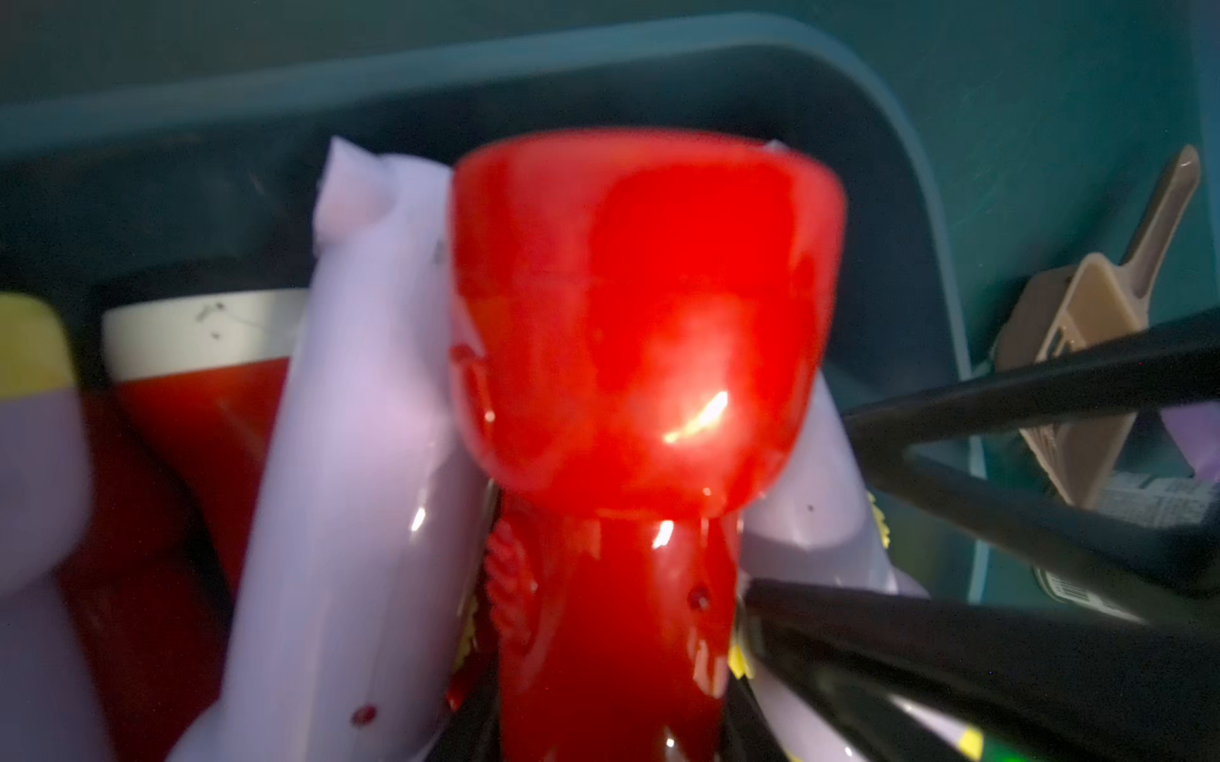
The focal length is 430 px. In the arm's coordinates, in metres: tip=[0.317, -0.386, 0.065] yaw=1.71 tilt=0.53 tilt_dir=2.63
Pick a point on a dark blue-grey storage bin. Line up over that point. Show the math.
Dark blue-grey storage bin: pixel (150, 176)
Where the gripper would land: (553, 547)
Gap right in the picture ≈ -0.086 m
Gap up in the picture ≈ 0.092 m
Picture right, in the arm's axes = (cos(yaw), sin(yaw)) = (cos(1.71), sin(1.71)) = (-0.139, 0.990)
Picture up, in the arm's axes = (-sin(yaw), cos(yaw)) = (-0.990, -0.139)
Move = gap right * picture right + gap up * picture up = -0.086 * (-0.139, 0.990) + 0.092 * (-0.990, -0.139) = (-0.079, -0.098) m
Goal = tip + move = (0.317, -0.386) + (-0.079, -0.098) = (0.238, -0.484) m
Length of the move = sqrt((-0.079)^2 + (-0.098)^2) = 0.126 m
Lined up to begin with (within 0.02 m)? 0.126 >= 0.02, so no
